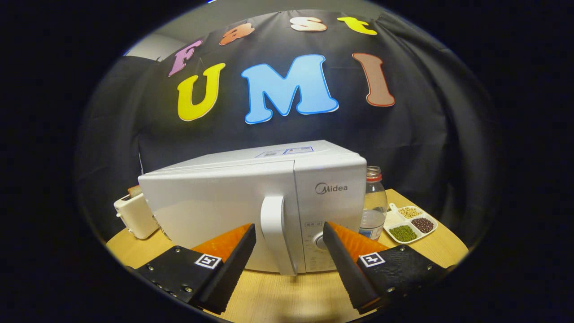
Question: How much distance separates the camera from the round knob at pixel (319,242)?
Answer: 0.146 m, roughly.

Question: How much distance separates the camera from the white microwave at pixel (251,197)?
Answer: 0.136 m, roughly.

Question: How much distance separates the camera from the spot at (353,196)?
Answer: 0.127 m, roughly.

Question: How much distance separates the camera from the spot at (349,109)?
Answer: 0.451 m, roughly.

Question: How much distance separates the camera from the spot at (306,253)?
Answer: 0.159 m, roughly.

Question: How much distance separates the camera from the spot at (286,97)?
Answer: 0.474 m, roughly.

